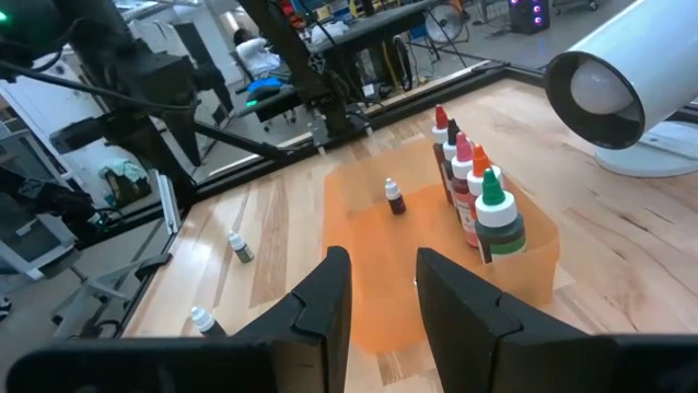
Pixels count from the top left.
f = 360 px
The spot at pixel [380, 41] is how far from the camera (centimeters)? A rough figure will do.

128 centimeters

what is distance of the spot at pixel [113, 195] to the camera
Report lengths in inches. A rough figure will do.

142 inches

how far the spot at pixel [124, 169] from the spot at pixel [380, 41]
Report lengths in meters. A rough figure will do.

3.35 meters

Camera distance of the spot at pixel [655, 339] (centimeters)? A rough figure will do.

4 centimeters

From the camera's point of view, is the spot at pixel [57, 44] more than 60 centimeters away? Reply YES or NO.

NO

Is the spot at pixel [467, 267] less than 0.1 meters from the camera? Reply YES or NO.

NO

